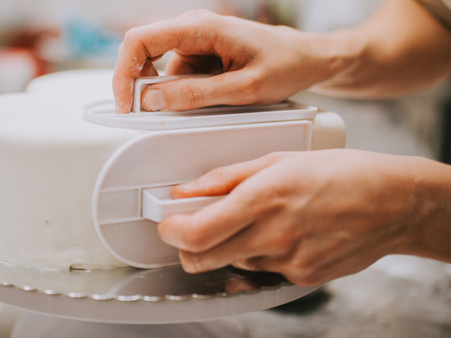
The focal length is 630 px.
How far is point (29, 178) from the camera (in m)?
0.396
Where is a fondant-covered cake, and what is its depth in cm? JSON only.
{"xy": [66, 163], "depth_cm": 39.0}
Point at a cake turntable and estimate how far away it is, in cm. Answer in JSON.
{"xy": [92, 286], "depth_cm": 38.3}
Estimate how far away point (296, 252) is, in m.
0.351
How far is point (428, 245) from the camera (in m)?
0.374
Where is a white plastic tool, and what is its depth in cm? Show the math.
Position in the image: (187, 160)
Edges: (94, 209), (333, 113)
Apparent size = √((333 - 94)² + (209 - 113)²) = 258 px
Actual size ≈ 16.2 cm
Distance = focal length · actual size / apparent size = 630 · 16.2 / 258 = 39.6 cm
